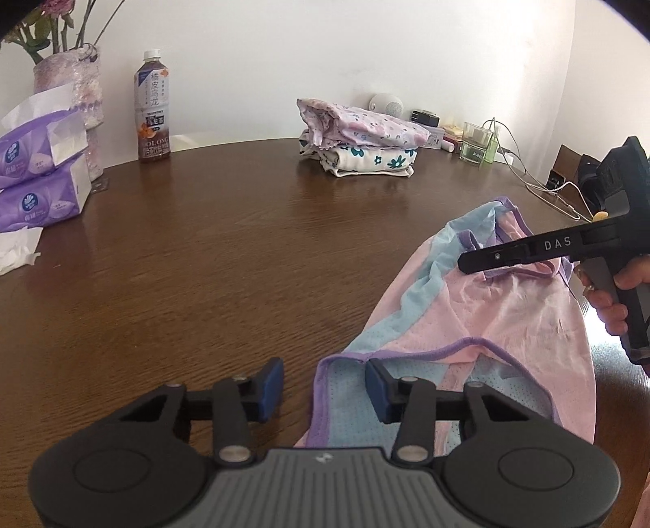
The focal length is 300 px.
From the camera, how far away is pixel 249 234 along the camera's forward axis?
0.926 feet

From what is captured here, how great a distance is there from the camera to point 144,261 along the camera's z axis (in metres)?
0.234

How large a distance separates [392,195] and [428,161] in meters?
0.302

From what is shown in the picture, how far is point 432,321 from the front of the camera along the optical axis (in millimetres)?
204

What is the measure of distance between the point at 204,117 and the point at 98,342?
512mm

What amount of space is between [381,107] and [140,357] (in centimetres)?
70.5

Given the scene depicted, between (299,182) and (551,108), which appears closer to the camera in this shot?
(299,182)

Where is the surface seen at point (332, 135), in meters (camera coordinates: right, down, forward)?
(0.010, -0.228, 0.391)

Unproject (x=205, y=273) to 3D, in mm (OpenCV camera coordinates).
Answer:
(-97, -17, 232)

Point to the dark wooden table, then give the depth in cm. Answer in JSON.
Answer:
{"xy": [203, 252], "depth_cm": 25.2}

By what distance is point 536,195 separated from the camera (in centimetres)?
60.8

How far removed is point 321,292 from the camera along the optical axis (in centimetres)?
23.1

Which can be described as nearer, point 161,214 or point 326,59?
point 161,214

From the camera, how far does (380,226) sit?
0.325 metres

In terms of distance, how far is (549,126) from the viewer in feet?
3.599

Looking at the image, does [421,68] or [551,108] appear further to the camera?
[551,108]

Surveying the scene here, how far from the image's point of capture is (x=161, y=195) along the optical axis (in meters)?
0.333

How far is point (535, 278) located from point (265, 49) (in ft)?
2.024
